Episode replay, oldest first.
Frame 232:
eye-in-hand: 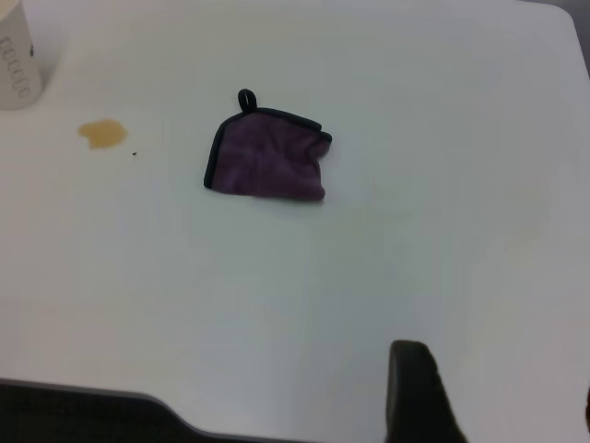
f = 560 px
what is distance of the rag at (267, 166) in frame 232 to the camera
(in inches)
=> About 22.3 inches.
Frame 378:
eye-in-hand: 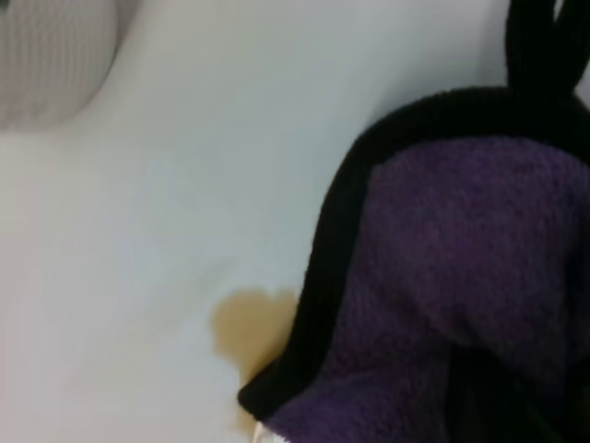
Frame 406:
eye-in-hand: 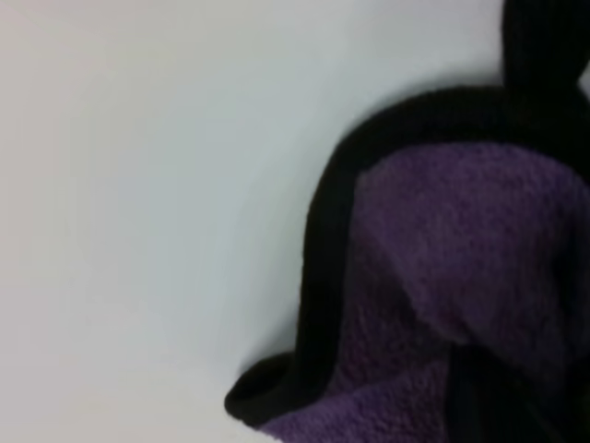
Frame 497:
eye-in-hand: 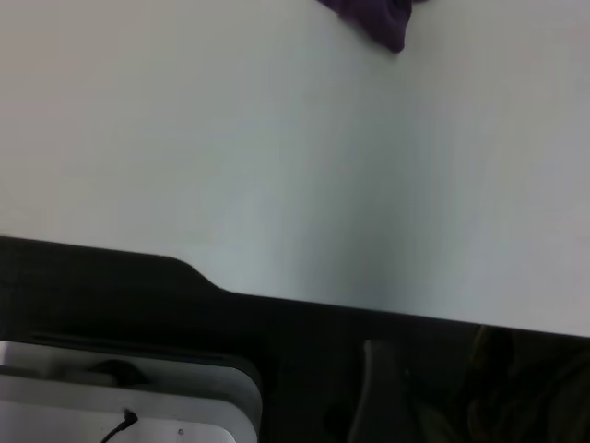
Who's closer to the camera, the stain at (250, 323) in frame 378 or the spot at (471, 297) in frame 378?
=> The spot at (471, 297) in frame 378.
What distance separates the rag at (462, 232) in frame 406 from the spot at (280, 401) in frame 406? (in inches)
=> About 2.2 inches.
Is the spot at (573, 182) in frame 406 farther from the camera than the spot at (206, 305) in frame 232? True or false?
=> False.
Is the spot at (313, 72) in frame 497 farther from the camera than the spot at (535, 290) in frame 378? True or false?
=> True.
